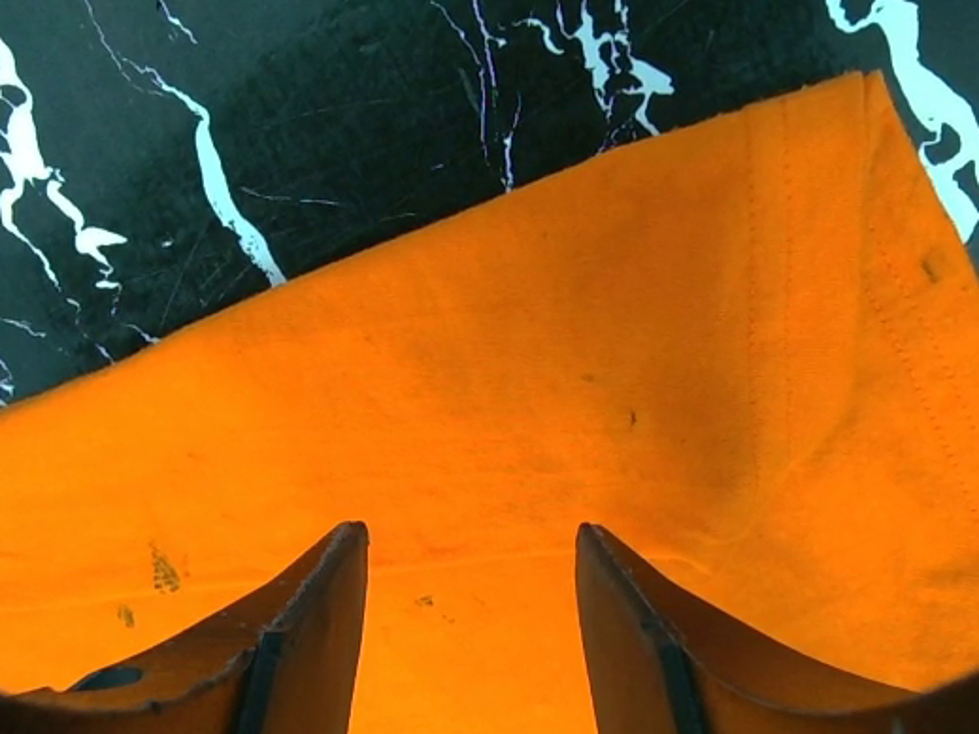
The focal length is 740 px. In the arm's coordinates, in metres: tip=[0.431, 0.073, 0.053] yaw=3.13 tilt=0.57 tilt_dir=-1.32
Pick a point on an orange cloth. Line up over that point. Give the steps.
Orange cloth: at (719, 344)
Going straight down, the gripper lands at: (495, 475)
Gap right in the picture ≈ 0.050 m
Gap up in the picture ≈ 0.037 m
Picture right, in the arm's axes = (cos(yaw), sin(yaw)) = (cos(3.13), sin(3.13)) = (-1.000, 0.012)
Picture up, in the arm's axes = (-sin(yaw), cos(yaw)) = (-0.012, -1.000)
Move = gap right · picture right + gap up · picture up = 0.050 · (-1.000, 0.012) + 0.037 · (-0.012, -1.000) = (-0.050, -0.036) m
Target = tip + move = (0.431, 0.073) + (-0.050, -0.036) = (0.381, 0.037) m
Distance to move = √((-0.050)² + (-0.036)²) = 0.062 m
Already lined up (within 0.02 m)? 0.062 ≥ 0.02, so no
